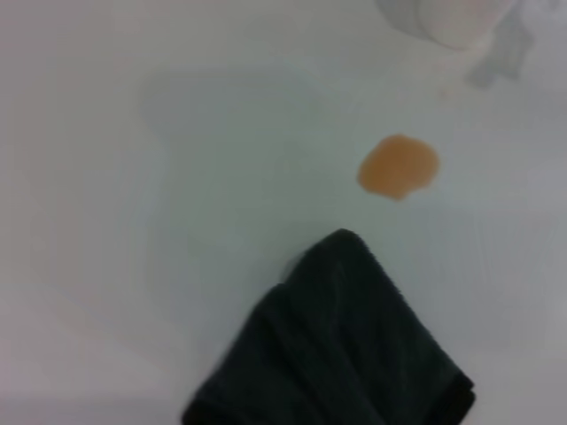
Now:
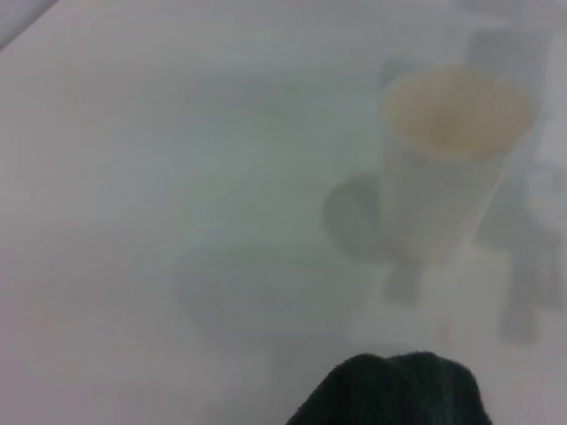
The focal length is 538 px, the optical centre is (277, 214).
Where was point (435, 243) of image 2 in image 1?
[448, 42]
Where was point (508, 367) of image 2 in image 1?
[470, 136]
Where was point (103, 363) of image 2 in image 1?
[177, 50]
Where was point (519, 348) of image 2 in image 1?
[482, 128]
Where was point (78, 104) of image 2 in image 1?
out of view
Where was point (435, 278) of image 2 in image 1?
[438, 68]
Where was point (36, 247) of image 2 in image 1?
out of view
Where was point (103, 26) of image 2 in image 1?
out of view
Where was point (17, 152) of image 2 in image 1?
out of view
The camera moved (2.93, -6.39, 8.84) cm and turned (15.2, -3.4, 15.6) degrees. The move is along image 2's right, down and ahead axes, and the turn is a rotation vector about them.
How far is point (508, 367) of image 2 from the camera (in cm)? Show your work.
Match in image 1: (470, 136)
Lens distortion: small
Corrected for the turn = (470, 136) rotated by (-15.2, 3.4, -15.6) degrees = (494, 224)
Shift in y = 224 - 367 = -143 px
Pixels from centre = 224 - 214 = 10 px
Depth = (focal length * move down - pixels from centre * move ahead) / shift = (538 * (-6.39) - 10 * 8.84) / (-143) = (-3437.82 - 88.4) / (-143) = -3526.22 / (-143) = 24.7 cm
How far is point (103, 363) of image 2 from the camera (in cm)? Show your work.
Match in image 1: (177, 50)
Lens distortion: small
Corrected for the turn = (177, 50) rotated by (-15.2, 3.4, -15.6) degrees = (193, 224)
Shift in y = 224 - 363 = -139 px
Pixels from centre = 224 - 214 = 10 px
Depth = (focal length * move down - pixels from centre * move ahead) / shift = (538 * (-6.39) - 10 * 8.84) / (-139) = (-3437.82 - 88.4) / (-139) = -3526.22 / (-139) = 25.4 cm
